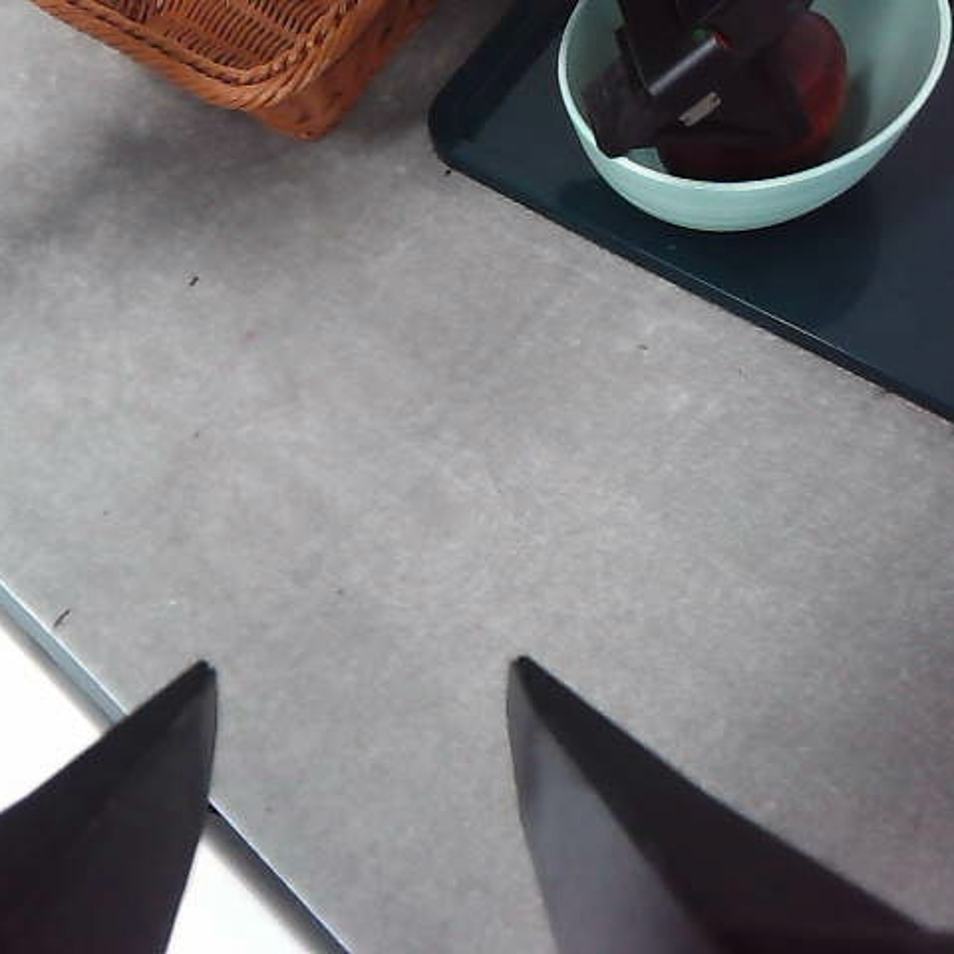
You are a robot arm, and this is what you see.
direction to move the teal bowl seen at (x=895, y=38) to reach the wicker basket seen at (x=287, y=60), left or right: left
If the dark tray seen at (x=869, y=283) were picked up and set down at the wicker basket seen at (x=287, y=60), it would have traveled across the image to the left.
In this shot, the vertical image direction of the wicker basket seen at (x=287, y=60) with respect to the dark tray seen at (x=869, y=283) is up.
Gripper direction (vertical, image) to get away from the teal bowl seen at (x=895, y=38): down.
